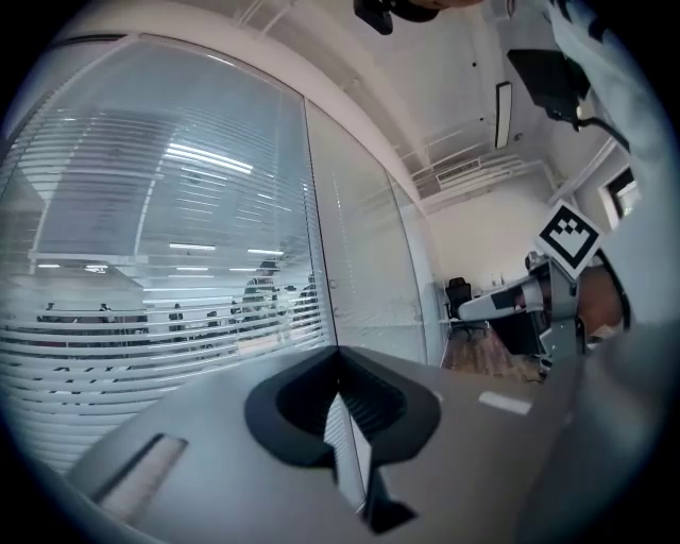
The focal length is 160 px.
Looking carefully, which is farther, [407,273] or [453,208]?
[453,208]

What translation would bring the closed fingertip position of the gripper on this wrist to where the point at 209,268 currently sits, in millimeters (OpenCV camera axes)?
(-241, -60, 137)

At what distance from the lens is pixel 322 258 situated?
47.2 cm

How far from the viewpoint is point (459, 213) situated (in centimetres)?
213.5

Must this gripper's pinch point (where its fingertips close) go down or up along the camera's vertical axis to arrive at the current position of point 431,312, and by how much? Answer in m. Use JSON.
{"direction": "down", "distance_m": 0.325}

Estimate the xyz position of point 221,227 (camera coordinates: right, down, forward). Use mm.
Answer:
(-232, -88, 274)

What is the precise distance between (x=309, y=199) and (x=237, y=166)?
0.23m

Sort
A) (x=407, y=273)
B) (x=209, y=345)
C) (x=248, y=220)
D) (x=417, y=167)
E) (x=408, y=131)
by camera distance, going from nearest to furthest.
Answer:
1. (x=209, y=345)
2. (x=248, y=220)
3. (x=407, y=273)
4. (x=408, y=131)
5. (x=417, y=167)

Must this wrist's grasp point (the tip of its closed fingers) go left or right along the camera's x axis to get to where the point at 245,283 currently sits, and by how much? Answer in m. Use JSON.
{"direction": "left", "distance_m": 0.191}

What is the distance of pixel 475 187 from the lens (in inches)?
71.84

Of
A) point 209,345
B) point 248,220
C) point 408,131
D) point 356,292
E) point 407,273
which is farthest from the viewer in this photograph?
point 408,131

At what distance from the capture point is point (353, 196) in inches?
27.42

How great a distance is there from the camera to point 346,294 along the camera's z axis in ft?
1.70

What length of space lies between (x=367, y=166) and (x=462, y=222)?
2.14 meters

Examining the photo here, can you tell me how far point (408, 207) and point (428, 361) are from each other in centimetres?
143.1

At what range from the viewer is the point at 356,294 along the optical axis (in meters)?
0.56

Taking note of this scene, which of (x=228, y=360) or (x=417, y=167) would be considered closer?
(x=228, y=360)

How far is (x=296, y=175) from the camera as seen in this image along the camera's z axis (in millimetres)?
458

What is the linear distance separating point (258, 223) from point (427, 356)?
1.34 m

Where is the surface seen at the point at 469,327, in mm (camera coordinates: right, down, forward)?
(1834, 783, 1796)

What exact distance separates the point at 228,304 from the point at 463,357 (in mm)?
1952

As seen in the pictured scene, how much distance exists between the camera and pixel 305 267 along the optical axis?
1.376 ft

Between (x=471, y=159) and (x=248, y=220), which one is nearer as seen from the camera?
(x=248, y=220)

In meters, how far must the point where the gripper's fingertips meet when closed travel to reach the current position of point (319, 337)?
0.31

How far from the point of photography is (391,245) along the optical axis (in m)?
0.90

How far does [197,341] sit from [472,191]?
3351mm

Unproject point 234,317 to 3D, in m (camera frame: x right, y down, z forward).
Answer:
(-0.192, 0.085, 0.263)
